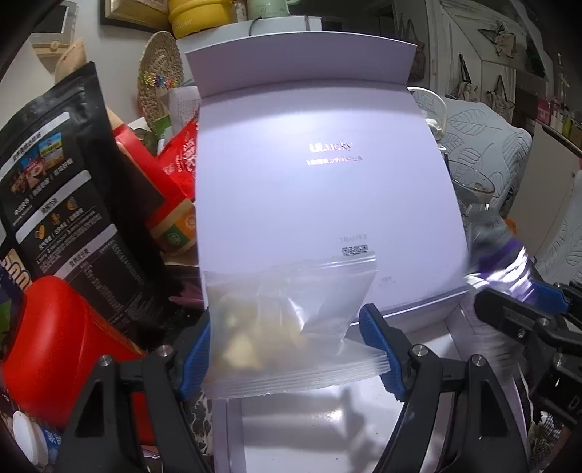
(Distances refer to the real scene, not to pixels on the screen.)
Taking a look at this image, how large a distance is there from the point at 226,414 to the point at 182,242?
5.56 inches

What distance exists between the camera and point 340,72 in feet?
0.555

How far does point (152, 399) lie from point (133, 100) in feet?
2.275

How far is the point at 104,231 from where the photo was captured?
128 mm

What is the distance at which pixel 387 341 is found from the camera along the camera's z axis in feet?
0.258

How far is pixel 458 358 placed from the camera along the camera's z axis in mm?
153

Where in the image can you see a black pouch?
(62, 203)

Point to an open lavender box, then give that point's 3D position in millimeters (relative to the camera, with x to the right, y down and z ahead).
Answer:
(319, 181), at (22, -47, 159)

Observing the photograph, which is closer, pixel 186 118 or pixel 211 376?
pixel 211 376

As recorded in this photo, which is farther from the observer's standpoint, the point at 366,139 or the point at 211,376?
the point at 366,139

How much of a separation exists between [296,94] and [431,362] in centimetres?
22.0

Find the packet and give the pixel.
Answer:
[501,254]

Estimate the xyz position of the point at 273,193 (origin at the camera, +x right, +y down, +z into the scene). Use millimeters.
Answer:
(-12, -38, 158)

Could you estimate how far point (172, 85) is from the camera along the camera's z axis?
353 mm

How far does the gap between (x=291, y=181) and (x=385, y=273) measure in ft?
0.314

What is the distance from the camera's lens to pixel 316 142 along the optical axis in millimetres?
164

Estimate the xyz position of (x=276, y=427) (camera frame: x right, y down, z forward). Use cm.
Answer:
(-1.0, 14.7, 13.6)

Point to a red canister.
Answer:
(65, 346)

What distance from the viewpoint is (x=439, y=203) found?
0.515 feet

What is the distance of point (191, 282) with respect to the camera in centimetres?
20.7

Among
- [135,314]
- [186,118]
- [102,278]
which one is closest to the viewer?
[102,278]
